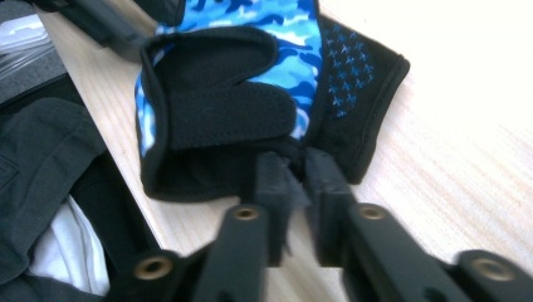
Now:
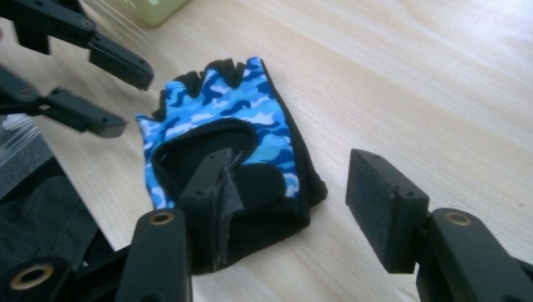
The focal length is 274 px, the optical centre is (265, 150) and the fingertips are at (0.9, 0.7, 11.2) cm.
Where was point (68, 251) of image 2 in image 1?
[53, 179]
